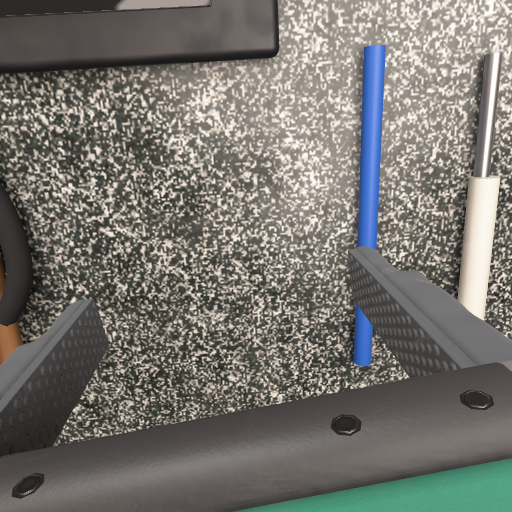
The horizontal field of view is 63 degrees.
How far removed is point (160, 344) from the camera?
37.5 centimetres

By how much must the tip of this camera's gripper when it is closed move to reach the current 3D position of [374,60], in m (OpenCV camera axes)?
(0.098, -0.159, 0.115)

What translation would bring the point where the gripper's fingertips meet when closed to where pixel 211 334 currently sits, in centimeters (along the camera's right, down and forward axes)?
(-2.7, 5.2, 19.0)

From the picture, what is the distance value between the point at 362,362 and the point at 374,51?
252 mm

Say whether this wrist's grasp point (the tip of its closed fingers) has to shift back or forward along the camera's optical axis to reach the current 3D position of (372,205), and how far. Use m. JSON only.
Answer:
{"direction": "forward", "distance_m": 0.146}

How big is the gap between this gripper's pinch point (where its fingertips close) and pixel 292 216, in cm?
17.5

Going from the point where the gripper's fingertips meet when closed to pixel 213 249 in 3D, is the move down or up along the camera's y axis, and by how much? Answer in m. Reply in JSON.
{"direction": "up", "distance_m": 0.024}

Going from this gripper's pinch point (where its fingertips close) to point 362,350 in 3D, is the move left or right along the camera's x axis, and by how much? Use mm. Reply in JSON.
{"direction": "right", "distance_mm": 107}

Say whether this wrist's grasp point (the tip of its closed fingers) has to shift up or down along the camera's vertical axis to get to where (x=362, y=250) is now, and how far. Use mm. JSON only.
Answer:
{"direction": "up", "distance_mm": 21}

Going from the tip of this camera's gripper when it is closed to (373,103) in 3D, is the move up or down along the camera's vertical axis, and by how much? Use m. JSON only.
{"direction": "up", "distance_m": 0.131}

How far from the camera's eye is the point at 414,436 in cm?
6.1

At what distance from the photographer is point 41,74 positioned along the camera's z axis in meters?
0.306

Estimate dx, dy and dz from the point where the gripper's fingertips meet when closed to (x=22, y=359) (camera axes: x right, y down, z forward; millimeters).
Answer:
(-61, 14, -51)

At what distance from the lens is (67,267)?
35.0cm

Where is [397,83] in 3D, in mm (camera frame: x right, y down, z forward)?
(108, -132, 319)

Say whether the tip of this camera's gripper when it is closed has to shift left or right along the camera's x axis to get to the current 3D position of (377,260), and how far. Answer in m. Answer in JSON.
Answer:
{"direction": "right", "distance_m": 0.060}

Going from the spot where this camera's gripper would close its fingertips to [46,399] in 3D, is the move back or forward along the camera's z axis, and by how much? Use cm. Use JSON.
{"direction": "back", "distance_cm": 5.6}

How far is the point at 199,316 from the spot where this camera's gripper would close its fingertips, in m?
0.191
